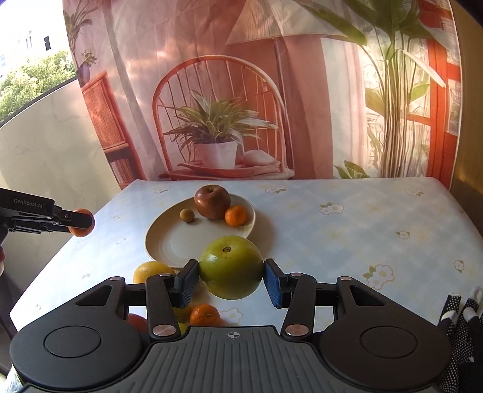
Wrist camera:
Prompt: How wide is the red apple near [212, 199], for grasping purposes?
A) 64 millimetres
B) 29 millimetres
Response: A

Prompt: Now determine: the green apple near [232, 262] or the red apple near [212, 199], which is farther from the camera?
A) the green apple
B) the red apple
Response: B

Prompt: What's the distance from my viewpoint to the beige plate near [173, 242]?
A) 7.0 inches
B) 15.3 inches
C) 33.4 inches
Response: B

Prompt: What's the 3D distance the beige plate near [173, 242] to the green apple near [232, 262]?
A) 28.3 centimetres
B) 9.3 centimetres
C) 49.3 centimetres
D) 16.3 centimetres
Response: A

